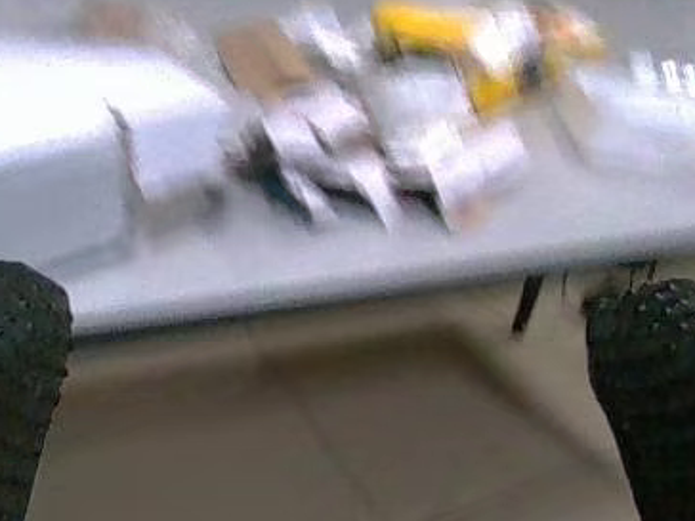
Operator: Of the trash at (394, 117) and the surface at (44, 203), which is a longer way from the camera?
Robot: trash at (394, 117)
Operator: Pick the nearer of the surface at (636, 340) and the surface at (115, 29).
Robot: surface at (636, 340)
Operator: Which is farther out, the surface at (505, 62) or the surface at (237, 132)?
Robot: surface at (505, 62)
